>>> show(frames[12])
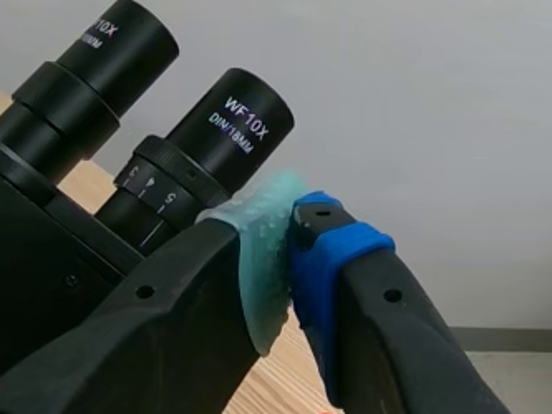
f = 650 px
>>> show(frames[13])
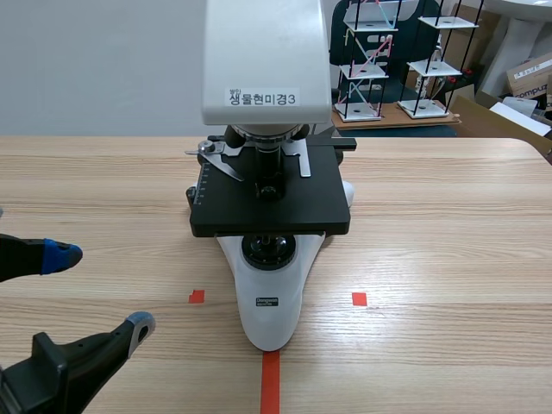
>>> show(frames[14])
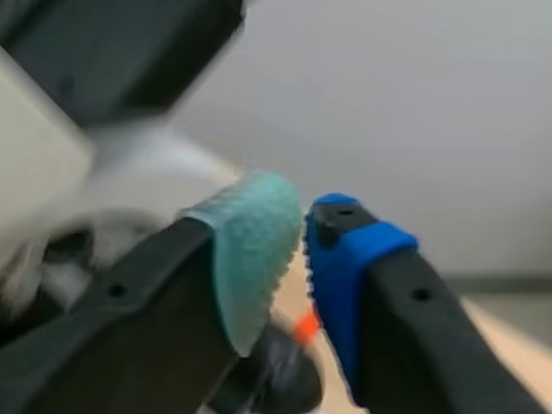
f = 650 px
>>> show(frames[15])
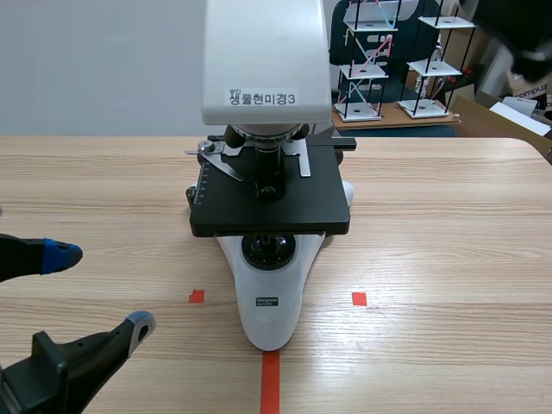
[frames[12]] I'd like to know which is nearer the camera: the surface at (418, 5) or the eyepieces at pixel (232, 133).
The eyepieces at pixel (232, 133).
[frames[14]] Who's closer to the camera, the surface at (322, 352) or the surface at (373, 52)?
The surface at (322, 352).
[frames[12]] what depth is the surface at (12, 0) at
1.048 meters.
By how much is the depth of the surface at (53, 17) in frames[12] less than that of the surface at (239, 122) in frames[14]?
0.215 meters.
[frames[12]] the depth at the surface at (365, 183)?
1.258 meters.
